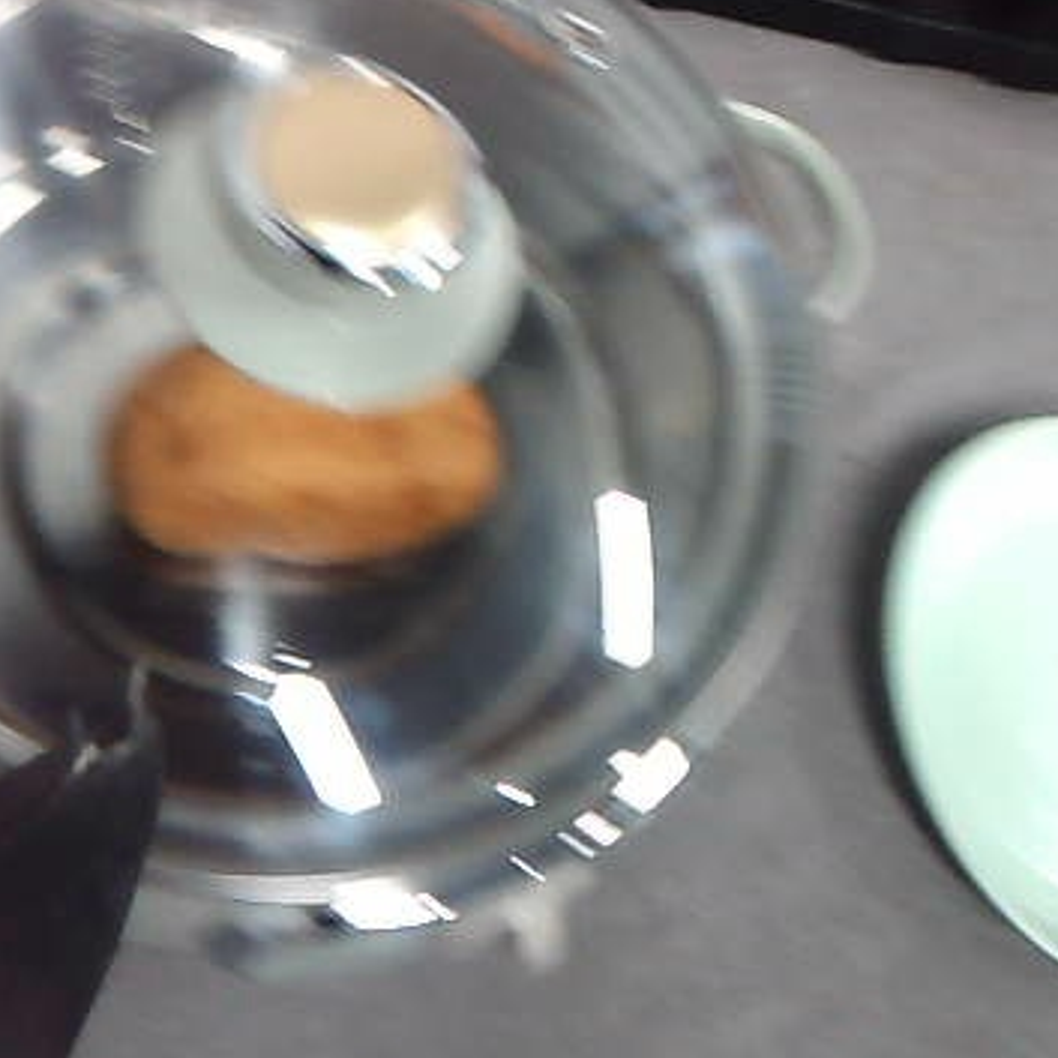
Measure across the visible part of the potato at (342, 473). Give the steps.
True span ≈ 9.3 cm
Opposite edges: (108, 442), (491, 494)
Span in pixels = √((491 − 108)² + (494 − 442)²) = 387 px
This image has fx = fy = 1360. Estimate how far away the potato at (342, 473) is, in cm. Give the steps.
Distance from the camera = focal length × true span ÷ span in pixels = 1360 × 9.3 ÷ 387 = 32.7 cm
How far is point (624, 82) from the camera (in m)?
0.35
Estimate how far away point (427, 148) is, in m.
0.26
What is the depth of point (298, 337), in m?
0.26
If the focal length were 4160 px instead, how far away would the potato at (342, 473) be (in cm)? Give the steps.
Distance from the camera = focal length × true span ÷ span in pixels = 4160 × 9.3 ÷ 387 = 100.0 cm
